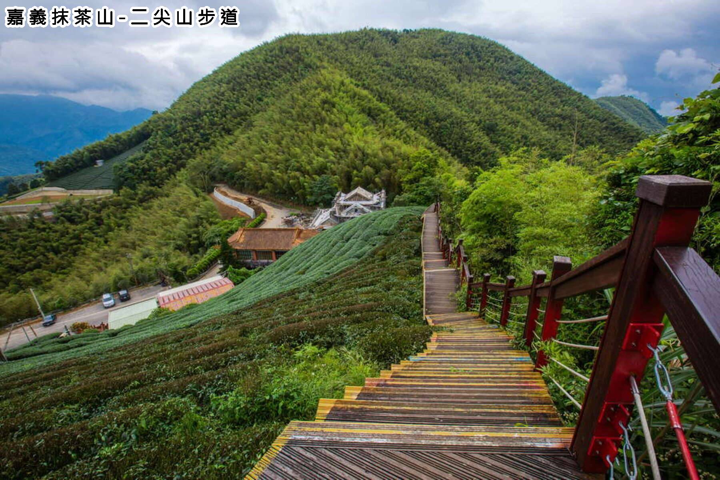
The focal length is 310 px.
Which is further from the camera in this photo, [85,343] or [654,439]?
[85,343]

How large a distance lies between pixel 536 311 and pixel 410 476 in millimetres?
2306

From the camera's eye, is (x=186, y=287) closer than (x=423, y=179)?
Yes

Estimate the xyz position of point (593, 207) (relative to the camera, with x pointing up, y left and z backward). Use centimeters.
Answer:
(50, -355, -479)

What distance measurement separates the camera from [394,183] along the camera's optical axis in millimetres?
36938

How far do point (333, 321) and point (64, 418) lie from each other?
389cm

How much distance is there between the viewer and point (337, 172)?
4019 centimetres

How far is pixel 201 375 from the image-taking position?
4414 mm

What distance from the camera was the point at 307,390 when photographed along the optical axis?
341cm

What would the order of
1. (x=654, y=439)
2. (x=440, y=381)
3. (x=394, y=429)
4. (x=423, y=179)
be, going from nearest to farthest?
(x=654, y=439)
(x=394, y=429)
(x=440, y=381)
(x=423, y=179)

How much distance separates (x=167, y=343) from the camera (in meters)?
7.86

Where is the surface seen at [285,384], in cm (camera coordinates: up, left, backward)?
(-162, 83, -352)

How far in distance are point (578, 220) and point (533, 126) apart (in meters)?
63.3

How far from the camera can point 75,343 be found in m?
14.3

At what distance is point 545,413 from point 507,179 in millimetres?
7544

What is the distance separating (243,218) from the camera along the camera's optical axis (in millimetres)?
39344

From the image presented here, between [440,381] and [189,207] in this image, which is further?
[189,207]

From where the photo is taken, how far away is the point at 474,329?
5195mm

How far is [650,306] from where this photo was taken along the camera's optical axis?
1.06 m

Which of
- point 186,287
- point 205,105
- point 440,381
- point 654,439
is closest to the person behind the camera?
point 654,439

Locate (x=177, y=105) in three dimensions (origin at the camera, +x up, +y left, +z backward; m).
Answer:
(33.33, 45.32, -78.00)

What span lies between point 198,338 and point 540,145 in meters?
55.4

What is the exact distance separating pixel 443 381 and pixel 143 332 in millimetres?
14105
